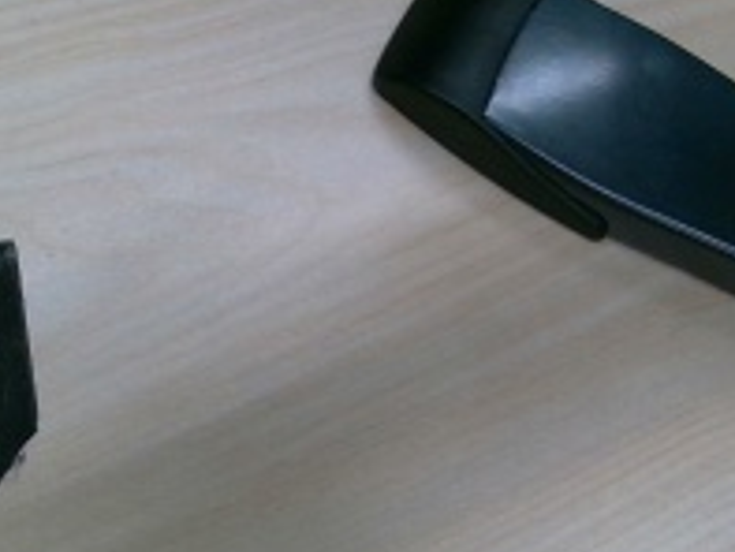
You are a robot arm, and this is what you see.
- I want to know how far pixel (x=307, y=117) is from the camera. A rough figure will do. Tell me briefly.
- From the lens, pixel (x=307, y=117) is about 7in away.
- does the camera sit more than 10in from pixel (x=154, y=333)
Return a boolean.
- false
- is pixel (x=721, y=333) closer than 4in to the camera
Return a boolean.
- false
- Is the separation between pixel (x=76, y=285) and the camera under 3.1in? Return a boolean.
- false
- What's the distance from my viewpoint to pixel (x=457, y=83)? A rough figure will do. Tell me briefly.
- Pixel (x=457, y=83) appears at a camera distance of 7in.
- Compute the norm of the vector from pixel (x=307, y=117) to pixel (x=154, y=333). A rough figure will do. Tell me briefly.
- The segment joining pixel (x=307, y=117) and pixel (x=154, y=333) has a length of 2in.
